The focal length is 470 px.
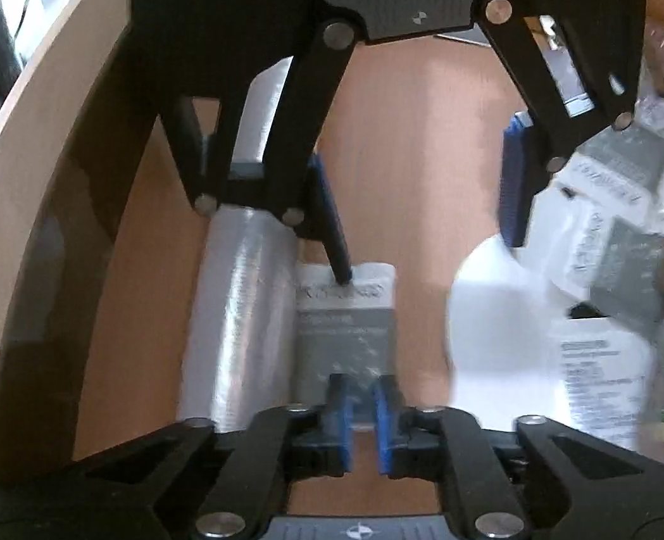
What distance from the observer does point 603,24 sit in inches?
4.11

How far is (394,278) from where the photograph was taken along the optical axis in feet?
0.641

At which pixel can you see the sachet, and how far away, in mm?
(347, 333), 180 mm

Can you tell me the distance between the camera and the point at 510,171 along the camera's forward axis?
16.1 centimetres

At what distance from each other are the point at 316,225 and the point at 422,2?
0.088m

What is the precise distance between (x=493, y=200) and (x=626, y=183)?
7.2cm

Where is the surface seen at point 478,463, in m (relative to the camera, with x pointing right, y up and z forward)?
(0.025, -0.033, 0.074)

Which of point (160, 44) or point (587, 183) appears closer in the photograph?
point (160, 44)

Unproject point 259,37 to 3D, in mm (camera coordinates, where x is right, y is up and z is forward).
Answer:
(-19, 57, 106)

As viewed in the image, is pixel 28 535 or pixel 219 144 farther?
pixel 219 144

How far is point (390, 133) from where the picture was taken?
0.225 metres

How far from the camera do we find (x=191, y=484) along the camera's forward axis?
0.073 m

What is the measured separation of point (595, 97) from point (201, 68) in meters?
0.119

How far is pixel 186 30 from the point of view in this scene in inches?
3.95

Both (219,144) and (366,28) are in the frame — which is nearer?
(366,28)

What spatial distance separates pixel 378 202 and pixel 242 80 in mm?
107

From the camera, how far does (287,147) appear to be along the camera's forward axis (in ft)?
0.444

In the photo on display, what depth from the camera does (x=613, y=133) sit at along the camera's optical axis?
20.9 cm
